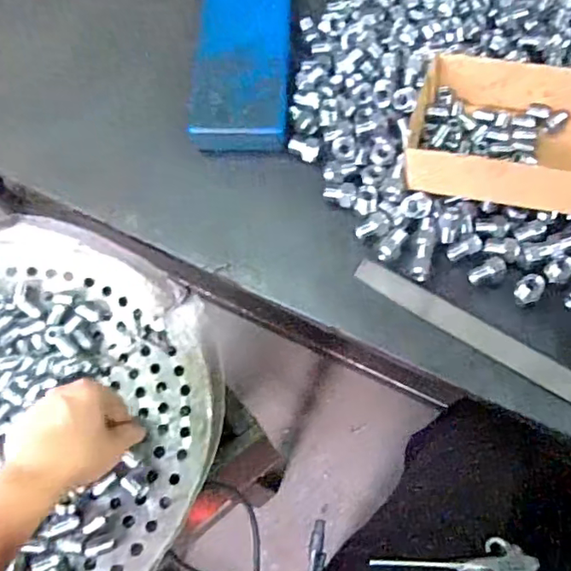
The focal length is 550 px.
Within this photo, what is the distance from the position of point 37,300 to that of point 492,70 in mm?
473

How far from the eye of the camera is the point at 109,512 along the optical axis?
48.1 centimetres

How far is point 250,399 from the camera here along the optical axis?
107.8 centimetres

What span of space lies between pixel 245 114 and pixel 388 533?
1.447 feet

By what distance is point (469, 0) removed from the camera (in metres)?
0.590

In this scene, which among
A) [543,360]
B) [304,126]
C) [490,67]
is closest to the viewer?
[543,360]

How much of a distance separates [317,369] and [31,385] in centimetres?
58.8

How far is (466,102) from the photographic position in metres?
0.512

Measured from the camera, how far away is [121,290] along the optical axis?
56.4 centimetres

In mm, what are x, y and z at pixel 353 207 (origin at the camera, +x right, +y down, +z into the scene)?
(65, -70, 508)

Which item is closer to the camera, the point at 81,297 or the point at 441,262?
the point at 441,262

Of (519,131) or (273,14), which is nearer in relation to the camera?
(519,131)

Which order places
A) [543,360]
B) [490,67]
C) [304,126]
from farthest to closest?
[304,126] > [490,67] > [543,360]

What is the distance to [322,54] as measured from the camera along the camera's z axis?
0.579m

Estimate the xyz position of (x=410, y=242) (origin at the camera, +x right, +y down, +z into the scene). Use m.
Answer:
(0.112, -0.038, 0.484)

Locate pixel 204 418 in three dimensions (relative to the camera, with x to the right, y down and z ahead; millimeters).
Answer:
(-68, 119, 507)

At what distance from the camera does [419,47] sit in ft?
1.834

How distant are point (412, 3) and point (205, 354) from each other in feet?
1.414

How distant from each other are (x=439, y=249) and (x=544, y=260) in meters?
0.092

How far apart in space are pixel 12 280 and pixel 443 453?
0.466m

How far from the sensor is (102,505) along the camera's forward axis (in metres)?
0.486

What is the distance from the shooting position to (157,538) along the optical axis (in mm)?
464

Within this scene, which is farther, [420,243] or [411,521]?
[411,521]
